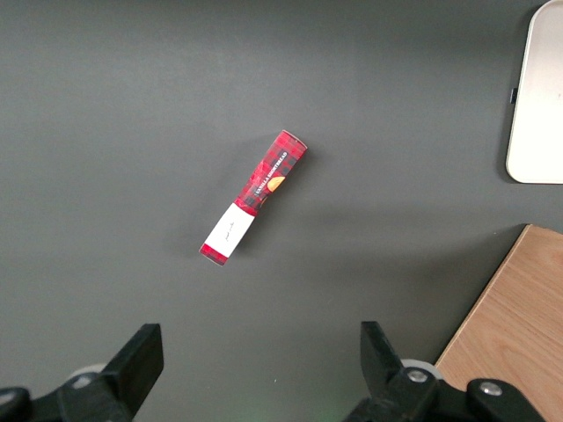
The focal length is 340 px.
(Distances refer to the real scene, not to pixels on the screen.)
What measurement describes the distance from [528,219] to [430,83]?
287 millimetres

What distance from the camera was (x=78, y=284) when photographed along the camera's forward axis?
22.96 inches

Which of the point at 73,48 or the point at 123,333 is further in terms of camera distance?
the point at 123,333

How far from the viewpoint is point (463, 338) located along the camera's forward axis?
1.923 ft

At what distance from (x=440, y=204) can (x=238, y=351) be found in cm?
43.7

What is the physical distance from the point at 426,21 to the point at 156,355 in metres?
0.549

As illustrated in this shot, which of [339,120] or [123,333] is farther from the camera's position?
[123,333]

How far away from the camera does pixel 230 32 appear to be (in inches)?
19.27

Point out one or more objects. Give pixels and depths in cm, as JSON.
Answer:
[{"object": "tray", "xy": [533, 105], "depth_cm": 51.8}]

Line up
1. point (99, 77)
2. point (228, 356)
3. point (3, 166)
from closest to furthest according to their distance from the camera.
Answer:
point (3, 166) → point (99, 77) → point (228, 356)

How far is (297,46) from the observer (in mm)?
494

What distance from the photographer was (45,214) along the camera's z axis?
552mm

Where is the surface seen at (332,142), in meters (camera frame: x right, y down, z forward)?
(0.075, -0.113, 0.530)

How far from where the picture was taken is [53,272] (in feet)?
1.891

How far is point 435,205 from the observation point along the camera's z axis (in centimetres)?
56.0

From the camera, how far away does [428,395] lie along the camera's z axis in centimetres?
9.1

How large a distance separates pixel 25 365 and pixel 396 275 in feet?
2.256

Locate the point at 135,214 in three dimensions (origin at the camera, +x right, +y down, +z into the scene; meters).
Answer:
(-0.243, -0.001, 0.556)
